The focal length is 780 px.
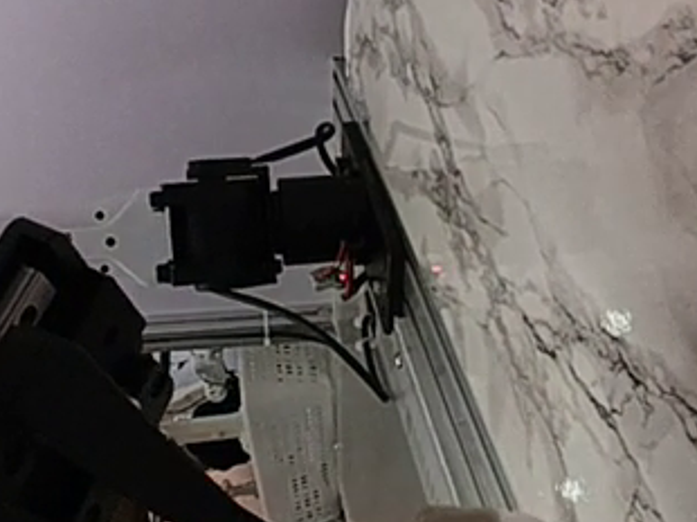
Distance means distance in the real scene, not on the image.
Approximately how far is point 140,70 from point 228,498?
613 millimetres

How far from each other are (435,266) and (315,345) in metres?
0.501

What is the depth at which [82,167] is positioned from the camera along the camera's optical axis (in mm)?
741

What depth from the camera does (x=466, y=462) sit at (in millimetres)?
361

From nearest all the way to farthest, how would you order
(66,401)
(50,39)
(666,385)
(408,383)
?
1. (66,401)
2. (666,385)
3. (408,383)
4. (50,39)

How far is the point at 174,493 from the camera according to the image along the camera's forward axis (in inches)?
5.64

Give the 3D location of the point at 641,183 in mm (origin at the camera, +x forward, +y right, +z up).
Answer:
(176, 70, 18)

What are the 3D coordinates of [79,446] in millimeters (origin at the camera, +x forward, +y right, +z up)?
(141, -52, -36)

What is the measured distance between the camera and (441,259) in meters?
0.377

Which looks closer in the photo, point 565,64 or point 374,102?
point 565,64

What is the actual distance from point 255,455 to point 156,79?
45.2 cm

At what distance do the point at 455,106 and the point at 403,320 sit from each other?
18.7cm

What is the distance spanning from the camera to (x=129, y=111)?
0.714 metres

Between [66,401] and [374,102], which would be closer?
[66,401]

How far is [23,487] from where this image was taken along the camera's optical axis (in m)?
0.150

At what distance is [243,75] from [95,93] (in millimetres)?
144

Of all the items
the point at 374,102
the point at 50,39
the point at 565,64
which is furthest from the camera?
the point at 50,39

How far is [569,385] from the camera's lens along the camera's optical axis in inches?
9.04

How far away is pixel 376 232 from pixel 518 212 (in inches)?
9.72

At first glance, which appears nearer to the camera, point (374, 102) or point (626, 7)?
point (626, 7)

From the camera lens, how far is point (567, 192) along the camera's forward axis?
0.220 meters

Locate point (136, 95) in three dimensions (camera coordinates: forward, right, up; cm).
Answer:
(70.6, -20.3, 15.3)

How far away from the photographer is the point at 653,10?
0.159m
